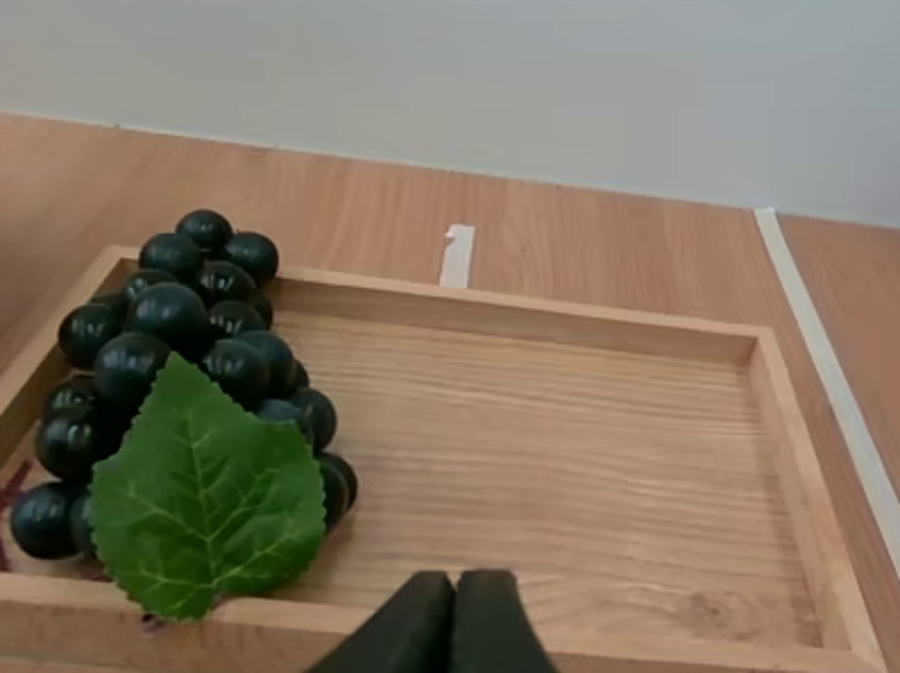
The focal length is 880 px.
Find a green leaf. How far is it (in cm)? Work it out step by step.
Pixel: (209, 495)
Endpoints: (143, 604), (266, 422)
Apparent span = sqrt((266 - 143)^2 + (604 - 422)^2) = 220 px
Real span ≈ 5.0 cm
Distance from the camera = focal length * real span / apparent span = 880 * 5.0 / 220 = 20.0 cm
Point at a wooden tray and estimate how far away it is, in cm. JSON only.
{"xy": [617, 456], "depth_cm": 30.4}
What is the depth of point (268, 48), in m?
0.43
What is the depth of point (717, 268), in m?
0.43
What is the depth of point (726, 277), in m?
0.43
